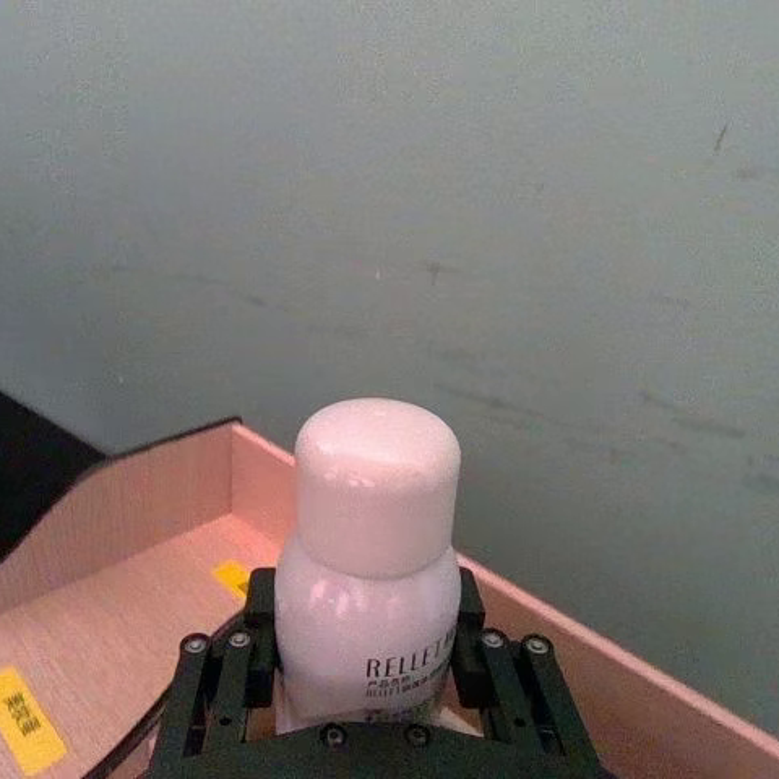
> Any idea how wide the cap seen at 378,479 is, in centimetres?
Looks like 3.1 centimetres.
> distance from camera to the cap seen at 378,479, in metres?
It's 0.116 metres away.
